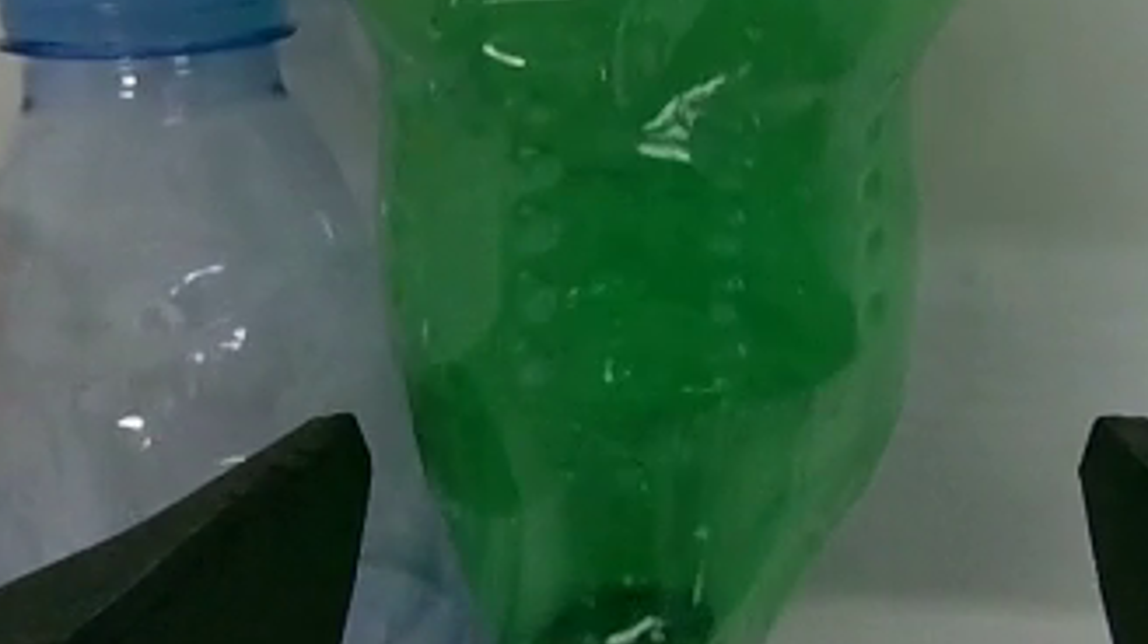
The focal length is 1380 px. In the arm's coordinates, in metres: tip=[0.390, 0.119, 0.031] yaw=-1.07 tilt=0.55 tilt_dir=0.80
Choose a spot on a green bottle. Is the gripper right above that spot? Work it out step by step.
Green bottle: pixel (624, 344)
Where the gripper would land: (780, 297)
Offset right in the picture ≈ -0.007 m
Offset up in the picture ≈ 0.016 m (as if seen from straight overhead; perspective puts the point's pixel below the landing spot)
Picture right, in the arm's axes = (cos(yaw), sin(yaw)) = (cos(-1.07), sin(-1.07)) = (0.480, -0.877)
Picture up, in the arm's axes = (-sin(yaw), cos(yaw)) = (0.877, 0.480)
Move = offset right * picture right + offset up * picture up = -0.007 * (0.480, -0.877) + 0.016 * (0.877, 0.480) = (0.011, 0.014) m
New position = tip + move = (0.390, 0.119) + (0.011, 0.014) = (0.401, 0.133) m
Length of the move = sqrt(0.011^2 + 0.014^2) = 0.018 m
Lined up (within 0.02 m)? 0.018 < 0.02, so yes
